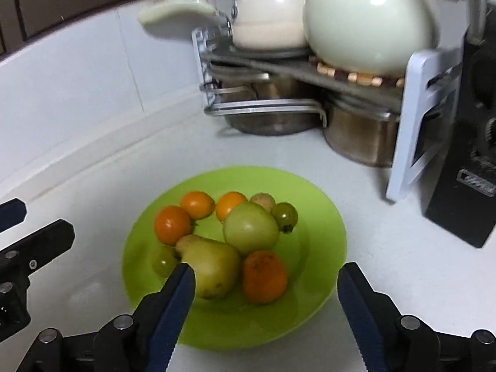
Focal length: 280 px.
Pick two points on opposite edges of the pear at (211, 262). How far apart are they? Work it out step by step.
True size ≈ 5.2 cm
Edges: (199, 236), (226, 294)
Size in the image = √((226 - 199)² + (294 - 236)²) = 64 px
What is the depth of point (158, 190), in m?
0.357
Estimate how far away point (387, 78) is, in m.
0.246
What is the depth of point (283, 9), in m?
0.313
